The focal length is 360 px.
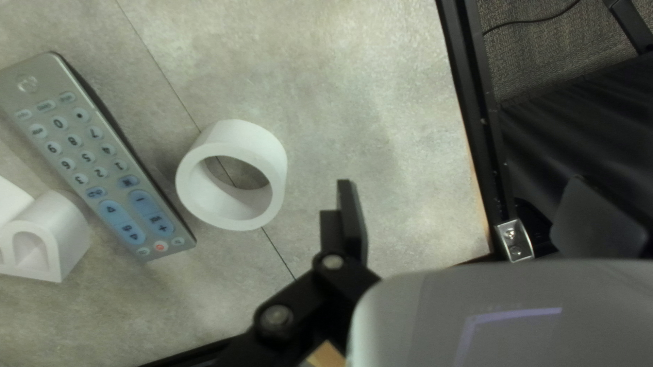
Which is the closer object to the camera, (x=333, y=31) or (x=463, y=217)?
(x=333, y=31)

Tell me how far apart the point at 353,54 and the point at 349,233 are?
14.6 cm

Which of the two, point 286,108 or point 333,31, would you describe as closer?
point 333,31

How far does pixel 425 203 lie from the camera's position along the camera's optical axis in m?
0.28

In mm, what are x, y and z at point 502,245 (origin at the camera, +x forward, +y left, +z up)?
(295, -144, -46)

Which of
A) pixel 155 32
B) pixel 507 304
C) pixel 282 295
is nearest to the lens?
pixel 507 304

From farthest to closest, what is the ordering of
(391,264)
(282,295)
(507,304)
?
(391,264) > (282,295) > (507,304)

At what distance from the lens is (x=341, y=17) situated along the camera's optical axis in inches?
8.46

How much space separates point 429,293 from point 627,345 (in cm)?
3.6

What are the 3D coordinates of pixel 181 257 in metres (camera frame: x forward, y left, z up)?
(0.301, 0.117, -0.056)

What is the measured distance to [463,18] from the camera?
0.22m

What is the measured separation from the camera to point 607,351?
0.07 meters

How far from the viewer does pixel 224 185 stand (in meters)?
0.26

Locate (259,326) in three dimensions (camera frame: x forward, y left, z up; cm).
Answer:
(9.9, 1.7, -3.7)

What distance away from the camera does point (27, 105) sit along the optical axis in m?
0.21

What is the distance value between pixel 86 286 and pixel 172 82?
0.20 metres

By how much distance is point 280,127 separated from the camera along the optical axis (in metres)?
0.25

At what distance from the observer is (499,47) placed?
1049 mm

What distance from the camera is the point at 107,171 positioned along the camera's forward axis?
233mm

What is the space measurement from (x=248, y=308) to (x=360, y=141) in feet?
0.62

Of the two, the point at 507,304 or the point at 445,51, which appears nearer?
the point at 507,304

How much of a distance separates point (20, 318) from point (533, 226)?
455mm

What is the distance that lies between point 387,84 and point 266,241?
0.500 ft
